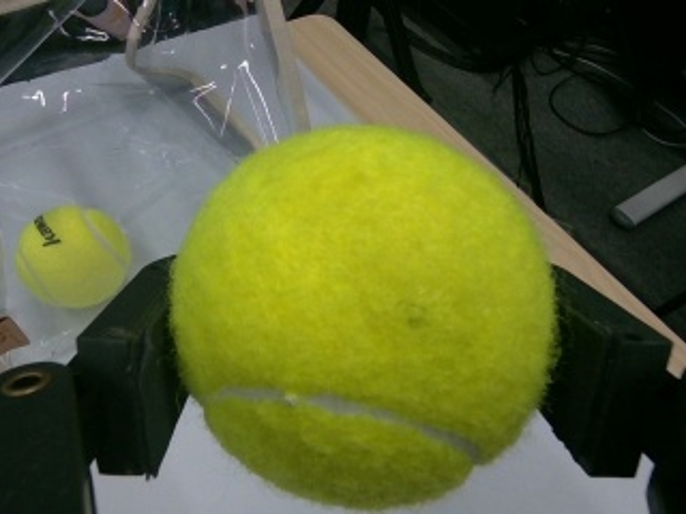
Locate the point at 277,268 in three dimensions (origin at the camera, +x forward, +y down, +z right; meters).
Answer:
(0.062, 0.002, -0.009)

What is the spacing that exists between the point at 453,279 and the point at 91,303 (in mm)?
288

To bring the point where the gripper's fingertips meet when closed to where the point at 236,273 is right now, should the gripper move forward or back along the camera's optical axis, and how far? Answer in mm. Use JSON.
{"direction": "back", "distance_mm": 49}

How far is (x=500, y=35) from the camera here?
1.516 meters

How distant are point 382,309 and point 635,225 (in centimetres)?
146.9

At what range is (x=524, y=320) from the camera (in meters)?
0.067

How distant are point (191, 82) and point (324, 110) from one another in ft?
0.425

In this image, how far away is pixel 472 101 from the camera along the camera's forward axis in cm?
150.6

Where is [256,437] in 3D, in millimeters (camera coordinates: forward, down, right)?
(64, 25, -12)

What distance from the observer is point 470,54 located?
5.245ft

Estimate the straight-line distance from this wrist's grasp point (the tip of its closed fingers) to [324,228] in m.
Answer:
0.051

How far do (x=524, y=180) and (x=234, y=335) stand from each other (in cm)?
140.3

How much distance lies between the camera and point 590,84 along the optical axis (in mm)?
1620

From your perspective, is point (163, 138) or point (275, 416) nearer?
point (275, 416)

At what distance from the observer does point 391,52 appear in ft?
5.121

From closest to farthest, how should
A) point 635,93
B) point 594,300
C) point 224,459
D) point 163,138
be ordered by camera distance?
point 594,300 → point 224,459 → point 163,138 → point 635,93

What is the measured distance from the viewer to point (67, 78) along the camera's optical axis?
419 mm

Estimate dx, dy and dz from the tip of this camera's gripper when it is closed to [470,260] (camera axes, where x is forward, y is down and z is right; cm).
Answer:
(-4.8, -0.6, 1.6)

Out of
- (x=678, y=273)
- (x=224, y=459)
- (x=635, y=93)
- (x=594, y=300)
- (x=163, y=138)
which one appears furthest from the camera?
(x=635, y=93)

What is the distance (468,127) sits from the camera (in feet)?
4.725

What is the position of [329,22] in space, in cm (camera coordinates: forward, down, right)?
(56.0, -28.3, -1.8)

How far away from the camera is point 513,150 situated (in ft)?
4.629

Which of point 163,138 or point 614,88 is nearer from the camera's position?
point 163,138

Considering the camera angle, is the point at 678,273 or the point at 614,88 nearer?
the point at 678,273

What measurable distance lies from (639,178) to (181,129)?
141.8 cm

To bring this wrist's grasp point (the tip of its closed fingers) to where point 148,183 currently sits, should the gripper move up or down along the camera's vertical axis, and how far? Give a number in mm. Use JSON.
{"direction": "up", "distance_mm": 67}
